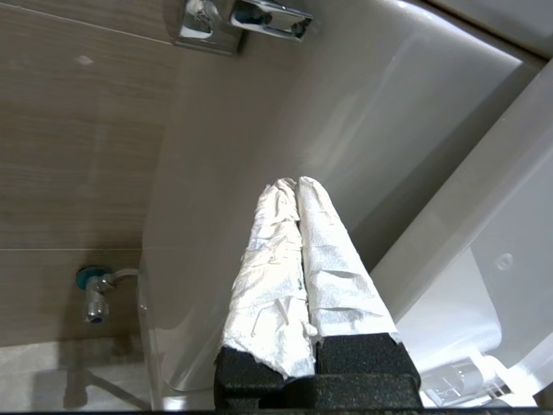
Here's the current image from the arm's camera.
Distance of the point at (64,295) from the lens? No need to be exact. 54 cm.
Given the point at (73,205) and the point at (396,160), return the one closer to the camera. The point at (396,160).
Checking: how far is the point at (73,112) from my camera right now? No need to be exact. 35 cm.
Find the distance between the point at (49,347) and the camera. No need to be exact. 61 cm.
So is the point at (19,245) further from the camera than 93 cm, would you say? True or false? False.
